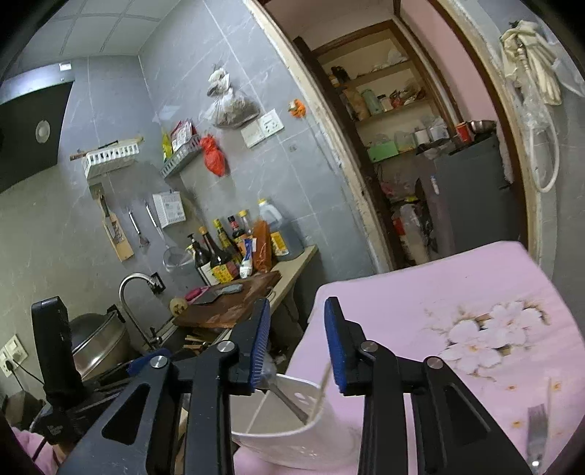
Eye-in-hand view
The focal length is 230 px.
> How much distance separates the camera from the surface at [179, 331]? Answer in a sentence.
The camera sees the surface at [179, 331] at a depth of 709 mm.
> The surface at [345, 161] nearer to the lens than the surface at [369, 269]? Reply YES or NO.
YES
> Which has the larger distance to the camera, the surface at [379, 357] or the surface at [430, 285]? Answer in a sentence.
Of the surface at [379, 357] and the surface at [430, 285], the one with the larger depth is the surface at [430, 285].
